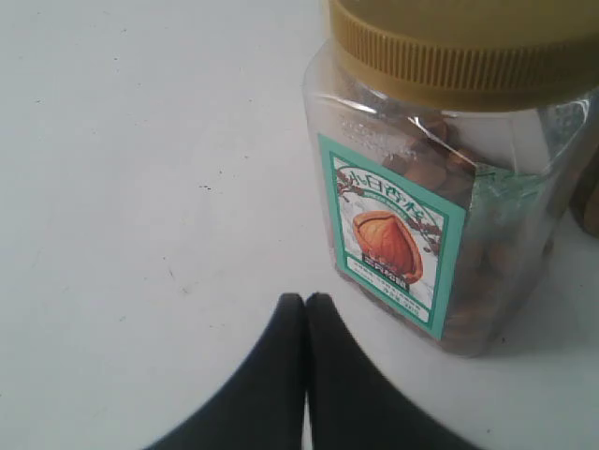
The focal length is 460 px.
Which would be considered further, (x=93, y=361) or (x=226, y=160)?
(x=226, y=160)

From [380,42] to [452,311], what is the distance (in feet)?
0.36

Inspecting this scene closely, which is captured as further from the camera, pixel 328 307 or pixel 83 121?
pixel 83 121

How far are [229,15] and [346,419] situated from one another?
47.0 cm

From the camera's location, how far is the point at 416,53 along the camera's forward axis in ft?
0.38

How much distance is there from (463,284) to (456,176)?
0.05m

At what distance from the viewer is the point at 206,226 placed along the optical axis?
0.950 feet

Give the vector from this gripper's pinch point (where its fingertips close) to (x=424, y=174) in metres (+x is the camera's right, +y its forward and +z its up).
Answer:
(0.036, 0.018, 0.041)

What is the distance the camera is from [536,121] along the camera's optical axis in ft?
0.41

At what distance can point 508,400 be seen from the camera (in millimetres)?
202

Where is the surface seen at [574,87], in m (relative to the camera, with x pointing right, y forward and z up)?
(0.069, 0.116, 0.029)

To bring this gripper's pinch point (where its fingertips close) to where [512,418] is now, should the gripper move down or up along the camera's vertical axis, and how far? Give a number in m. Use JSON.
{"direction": "down", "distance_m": 0.059}

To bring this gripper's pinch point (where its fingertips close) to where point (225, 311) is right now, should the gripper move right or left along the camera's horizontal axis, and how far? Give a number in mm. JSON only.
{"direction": "left", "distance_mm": 41}

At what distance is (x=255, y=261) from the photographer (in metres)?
0.27

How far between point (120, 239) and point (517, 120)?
0.798 ft

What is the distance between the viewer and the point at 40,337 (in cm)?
25.2

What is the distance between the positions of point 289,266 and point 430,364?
0.293 ft

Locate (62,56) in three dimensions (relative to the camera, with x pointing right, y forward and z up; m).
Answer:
(-0.235, 0.463, 0.146)

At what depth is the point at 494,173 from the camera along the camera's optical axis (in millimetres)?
127

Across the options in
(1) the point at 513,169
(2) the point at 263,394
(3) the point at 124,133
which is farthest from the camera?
(3) the point at 124,133

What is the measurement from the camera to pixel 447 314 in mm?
184

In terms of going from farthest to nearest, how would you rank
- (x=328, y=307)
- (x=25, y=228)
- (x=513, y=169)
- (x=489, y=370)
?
(x=25, y=228)
(x=489, y=370)
(x=513, y=169)
(x=328, y=307)

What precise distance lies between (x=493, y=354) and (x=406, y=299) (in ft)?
0.18

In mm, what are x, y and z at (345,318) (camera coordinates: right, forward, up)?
(24, 237, -59)

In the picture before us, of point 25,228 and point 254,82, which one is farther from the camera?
point 254,82

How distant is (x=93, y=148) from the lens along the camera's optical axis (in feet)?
1.17

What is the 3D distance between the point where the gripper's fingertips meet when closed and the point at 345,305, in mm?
126
